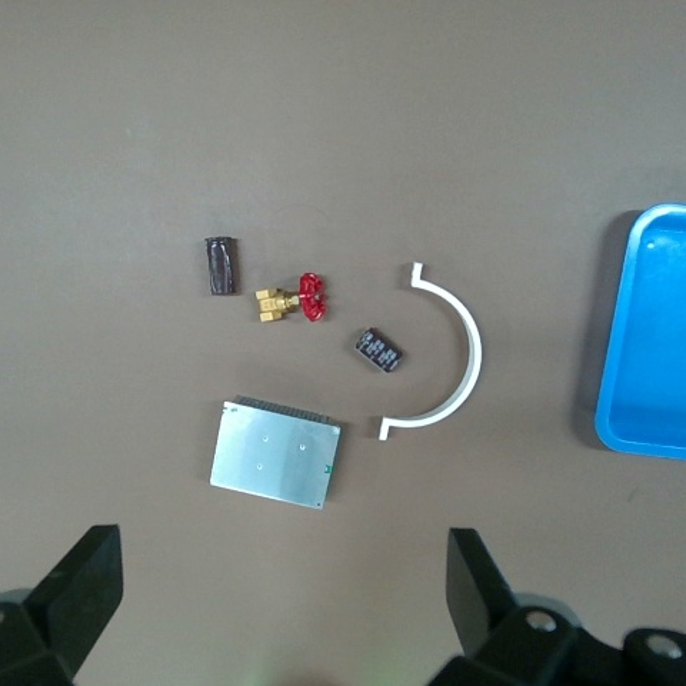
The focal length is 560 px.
- fingers to the red valve how far
Options: 15 cm | 26 cm | 72 cm | 43 cm
- 43 cm
